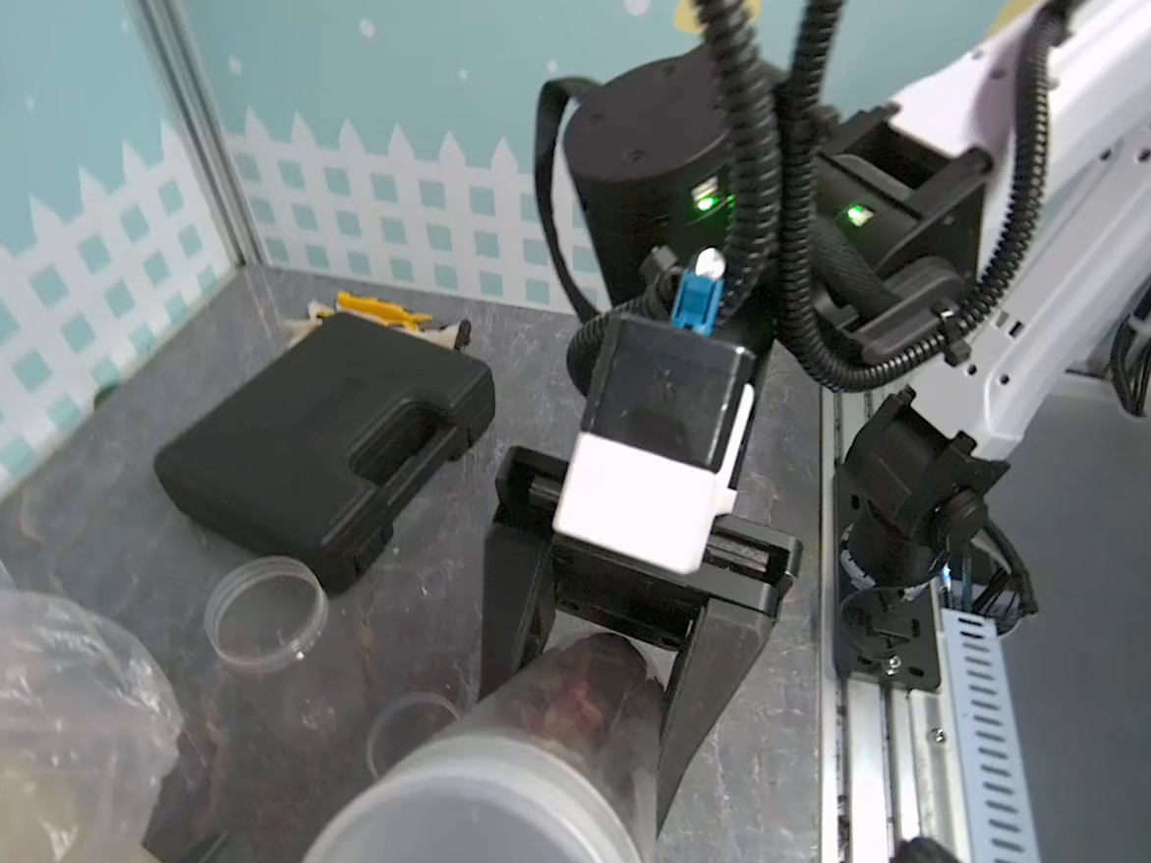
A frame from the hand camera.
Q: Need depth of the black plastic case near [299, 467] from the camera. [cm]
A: 51.7 cm
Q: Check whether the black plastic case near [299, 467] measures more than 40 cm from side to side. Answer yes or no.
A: No
